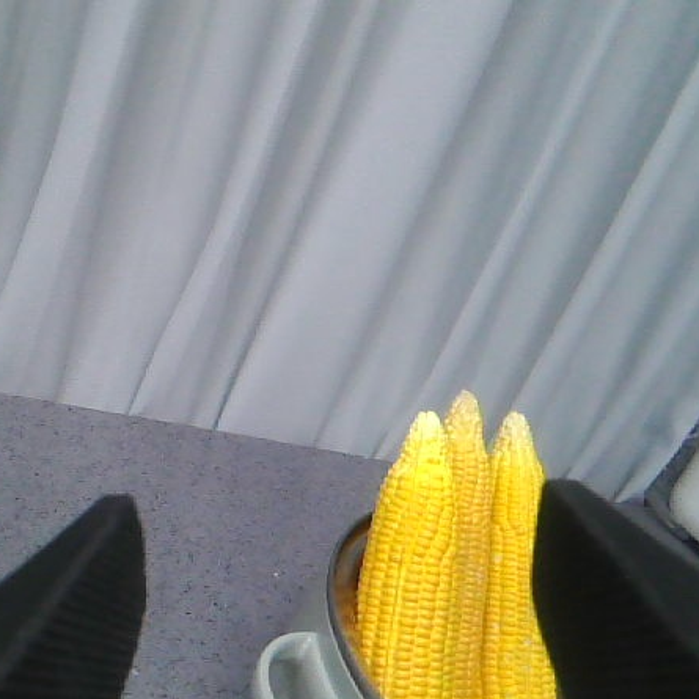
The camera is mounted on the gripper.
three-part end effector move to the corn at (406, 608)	right: 1.3 in, down: 6.7 in, forward: 7.2 in
